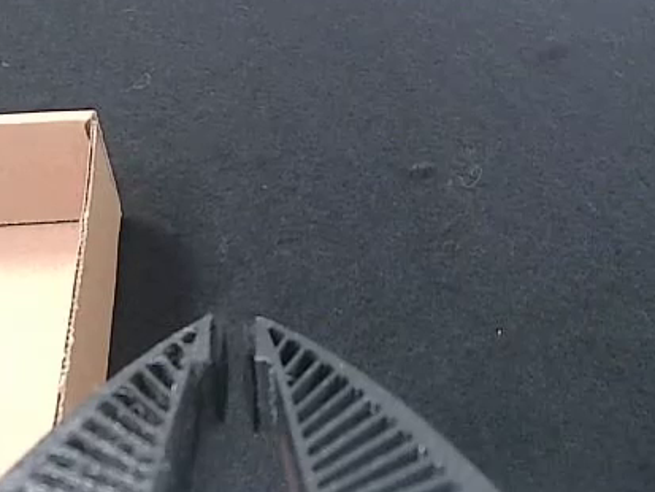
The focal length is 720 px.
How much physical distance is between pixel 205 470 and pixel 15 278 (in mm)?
96

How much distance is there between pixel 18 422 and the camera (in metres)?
0.211

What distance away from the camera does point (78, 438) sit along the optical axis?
4.00 inches

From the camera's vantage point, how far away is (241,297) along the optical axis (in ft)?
0.783

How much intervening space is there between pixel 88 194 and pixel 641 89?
0.737 feet

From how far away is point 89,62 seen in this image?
310mm

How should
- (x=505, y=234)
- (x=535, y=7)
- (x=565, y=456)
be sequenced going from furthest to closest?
(x=535, y=7)
(x=505, y=234)
(x=565, y=456)

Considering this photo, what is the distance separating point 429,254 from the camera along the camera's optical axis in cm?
25.1

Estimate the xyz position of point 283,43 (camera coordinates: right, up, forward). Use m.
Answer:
(-0.020, 0.090, 0.319)

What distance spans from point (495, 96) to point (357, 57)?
6.1 cm

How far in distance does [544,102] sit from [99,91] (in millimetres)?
185

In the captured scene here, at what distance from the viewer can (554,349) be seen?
0.230m

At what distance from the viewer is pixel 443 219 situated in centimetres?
26.0

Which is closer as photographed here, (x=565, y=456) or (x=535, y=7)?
(x=565, y=456)

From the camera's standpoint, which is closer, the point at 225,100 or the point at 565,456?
the point at 565,456

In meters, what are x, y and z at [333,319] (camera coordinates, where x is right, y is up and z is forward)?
(0.002, -0.024, 0.234)

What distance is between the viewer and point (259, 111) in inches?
11.53

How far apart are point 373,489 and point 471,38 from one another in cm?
26.5

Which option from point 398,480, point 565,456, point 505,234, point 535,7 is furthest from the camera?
point 535,7

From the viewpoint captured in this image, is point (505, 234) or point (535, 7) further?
point (535, 7)

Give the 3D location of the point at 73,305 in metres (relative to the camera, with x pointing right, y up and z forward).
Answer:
(-0.066, -0.015, 0.184)

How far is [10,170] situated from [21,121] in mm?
22

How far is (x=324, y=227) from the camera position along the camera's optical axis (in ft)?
0.843
